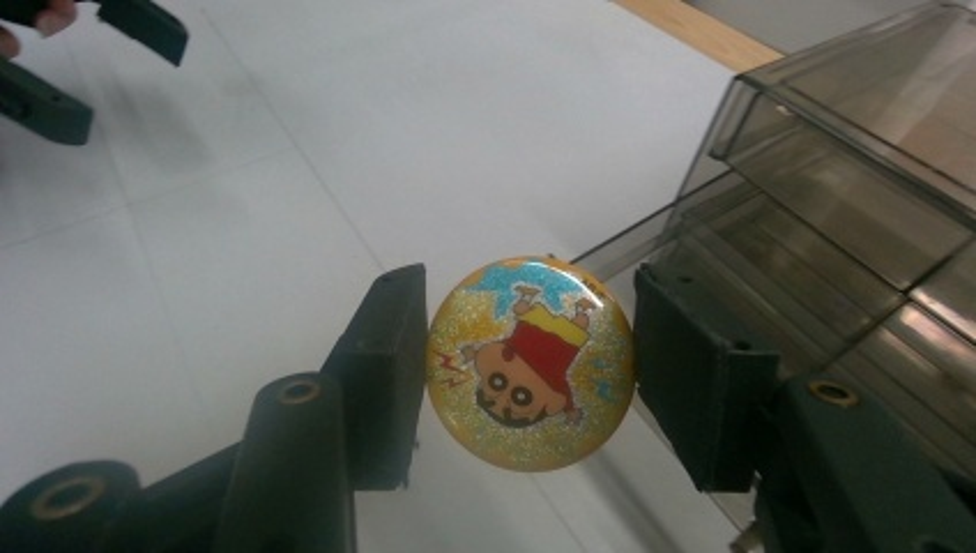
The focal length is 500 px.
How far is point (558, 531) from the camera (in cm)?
17.3
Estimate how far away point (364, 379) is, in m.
0.070
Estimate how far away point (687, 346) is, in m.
0.074
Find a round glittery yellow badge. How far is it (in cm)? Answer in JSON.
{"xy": [530, 351], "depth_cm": 8.6}
